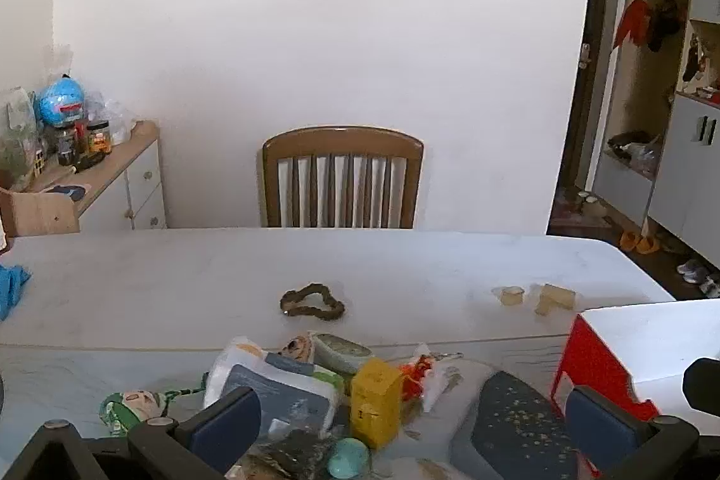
Q: Tell me the width of the yellow box at pixel (378, 382) in the real world.
A: about 42 mm
Q: What's the range from the camera to the yellow box at pixel (378, 382)?
A: about 382 mm
